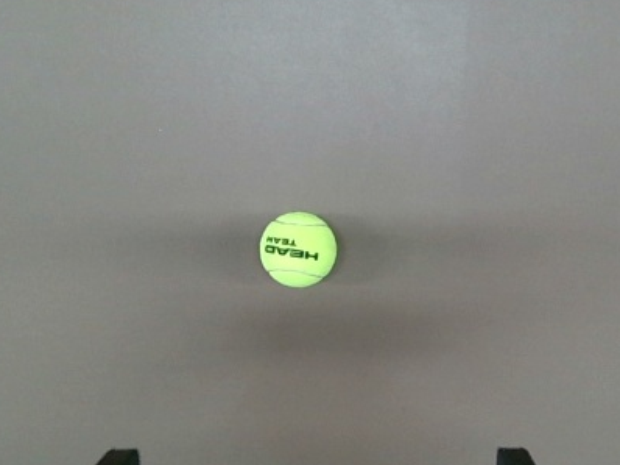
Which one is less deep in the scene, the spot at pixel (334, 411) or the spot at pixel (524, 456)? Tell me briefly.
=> The spot at pixel (524, 456) is the nearer one.
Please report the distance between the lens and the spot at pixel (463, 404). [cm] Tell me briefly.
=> 55.7 cm from the camera.
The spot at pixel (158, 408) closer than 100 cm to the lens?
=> Yes.
